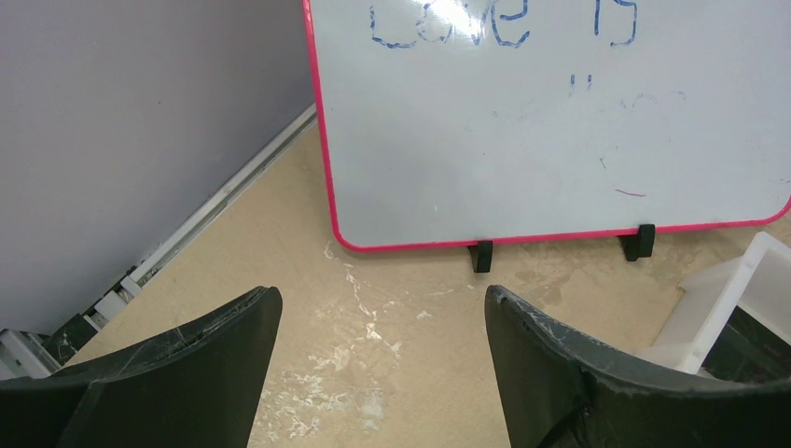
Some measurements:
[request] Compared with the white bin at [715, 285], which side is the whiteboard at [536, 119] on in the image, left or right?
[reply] left
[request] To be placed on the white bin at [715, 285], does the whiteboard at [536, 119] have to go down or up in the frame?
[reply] down
